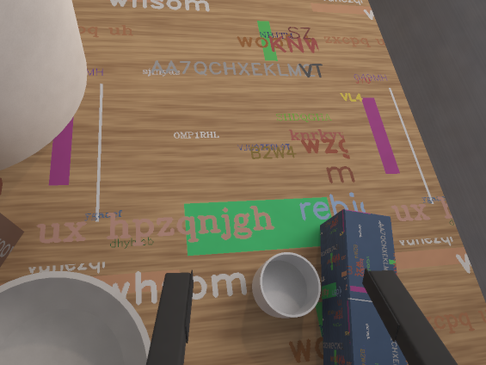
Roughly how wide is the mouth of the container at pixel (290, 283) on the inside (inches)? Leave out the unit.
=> 1.4
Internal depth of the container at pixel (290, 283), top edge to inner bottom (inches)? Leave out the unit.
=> 0.7
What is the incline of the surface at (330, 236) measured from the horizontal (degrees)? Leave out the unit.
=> 90
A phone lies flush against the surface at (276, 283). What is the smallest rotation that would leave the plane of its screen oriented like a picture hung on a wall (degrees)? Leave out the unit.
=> 90
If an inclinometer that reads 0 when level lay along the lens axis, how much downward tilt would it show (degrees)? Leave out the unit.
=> 63
